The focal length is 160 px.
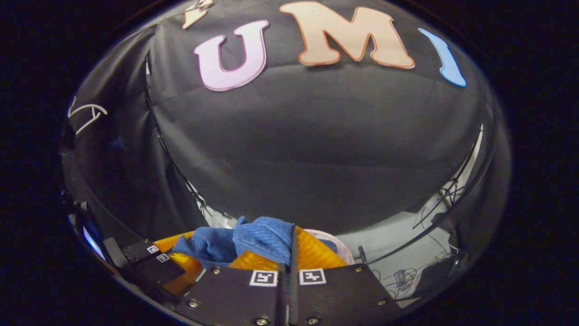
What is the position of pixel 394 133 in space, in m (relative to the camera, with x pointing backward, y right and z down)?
(-0.366, 0.316, -0.102)

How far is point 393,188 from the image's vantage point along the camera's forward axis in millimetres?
477

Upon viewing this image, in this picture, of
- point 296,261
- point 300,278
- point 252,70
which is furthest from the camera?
point 252,70

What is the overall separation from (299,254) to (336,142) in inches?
15.69

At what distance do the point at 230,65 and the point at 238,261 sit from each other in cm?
53.4

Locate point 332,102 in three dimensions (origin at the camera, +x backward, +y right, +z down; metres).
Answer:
(-0.378, 0.121, -0.193)

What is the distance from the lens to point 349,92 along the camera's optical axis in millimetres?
351

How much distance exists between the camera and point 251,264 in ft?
0.249

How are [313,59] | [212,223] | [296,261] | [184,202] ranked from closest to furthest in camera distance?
[296,261] → [313,59] → [184,202] → [212,223]

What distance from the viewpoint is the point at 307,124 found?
42.6cm

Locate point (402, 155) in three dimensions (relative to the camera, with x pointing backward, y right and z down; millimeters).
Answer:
(-388, 369, -31)

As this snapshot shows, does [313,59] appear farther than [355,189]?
No

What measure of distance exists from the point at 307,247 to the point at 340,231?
31.08 inches

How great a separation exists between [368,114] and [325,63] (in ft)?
0.667

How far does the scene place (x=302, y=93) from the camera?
1.257 feet

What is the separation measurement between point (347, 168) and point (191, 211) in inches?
35.70

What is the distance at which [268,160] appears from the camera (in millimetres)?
517

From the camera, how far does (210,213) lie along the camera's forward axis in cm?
107.0

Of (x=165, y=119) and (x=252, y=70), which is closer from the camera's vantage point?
(x=252, y=70)

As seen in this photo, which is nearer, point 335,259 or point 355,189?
point 335,259

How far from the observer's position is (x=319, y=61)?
32.1 centimetres

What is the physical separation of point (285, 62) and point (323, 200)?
0.574 meters

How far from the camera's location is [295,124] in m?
0.433
